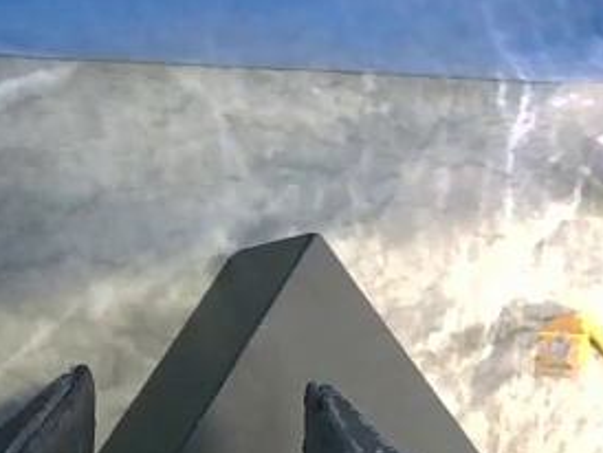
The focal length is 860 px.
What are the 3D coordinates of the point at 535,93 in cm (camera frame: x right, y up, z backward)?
(8.5, 4.8, -32.7)

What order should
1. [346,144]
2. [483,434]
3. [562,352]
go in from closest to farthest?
[346,144]
[483,434]
[562,352]

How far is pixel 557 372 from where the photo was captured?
0.987ft

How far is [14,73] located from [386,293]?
0.118 meters

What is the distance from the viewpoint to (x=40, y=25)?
14.4 centimetres

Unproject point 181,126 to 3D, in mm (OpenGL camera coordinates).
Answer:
(-27, 22, -194)

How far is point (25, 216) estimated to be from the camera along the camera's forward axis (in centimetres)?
16.0

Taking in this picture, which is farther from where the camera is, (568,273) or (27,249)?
(568,273)

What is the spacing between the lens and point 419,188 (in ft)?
0.852

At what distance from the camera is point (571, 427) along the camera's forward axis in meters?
0.302

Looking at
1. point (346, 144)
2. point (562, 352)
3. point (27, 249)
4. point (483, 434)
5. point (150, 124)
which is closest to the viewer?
point (27, 249)

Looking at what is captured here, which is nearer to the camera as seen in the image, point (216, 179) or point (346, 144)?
point (216, 179)

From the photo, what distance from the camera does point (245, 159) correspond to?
0.207 metres

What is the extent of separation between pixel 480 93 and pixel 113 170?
15.8 centimetres

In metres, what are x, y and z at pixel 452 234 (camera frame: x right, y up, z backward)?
(0.046, -0.003, -0.268)

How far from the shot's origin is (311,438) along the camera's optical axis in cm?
13.7

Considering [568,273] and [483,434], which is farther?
[568,273]

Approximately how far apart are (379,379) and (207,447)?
0.147ft

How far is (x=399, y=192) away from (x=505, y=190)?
2.37 inches

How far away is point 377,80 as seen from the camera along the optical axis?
25.3cm

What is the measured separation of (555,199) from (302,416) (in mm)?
190

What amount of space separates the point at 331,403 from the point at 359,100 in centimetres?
13.2

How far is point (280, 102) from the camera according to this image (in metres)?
0.220
